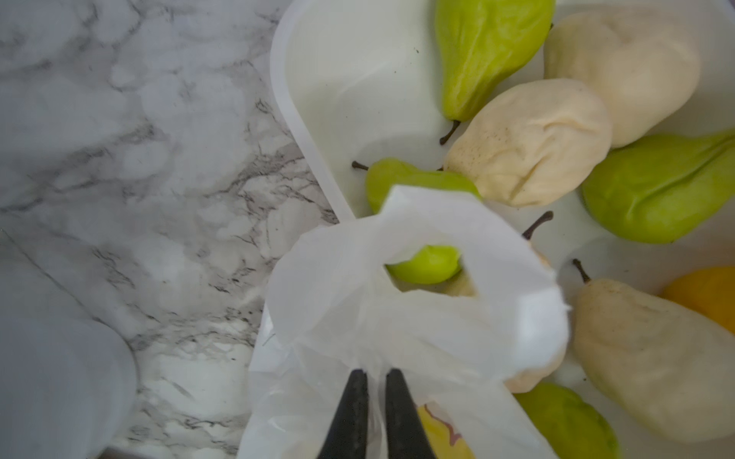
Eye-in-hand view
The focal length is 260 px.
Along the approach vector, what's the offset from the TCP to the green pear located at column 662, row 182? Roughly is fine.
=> The green pear located at column 662, row 182 is 9 cm ahead.
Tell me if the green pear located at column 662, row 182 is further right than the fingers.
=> yes
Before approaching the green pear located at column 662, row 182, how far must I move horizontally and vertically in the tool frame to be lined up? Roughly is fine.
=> Move the gripper 17 cm to the right and 5 cm up.
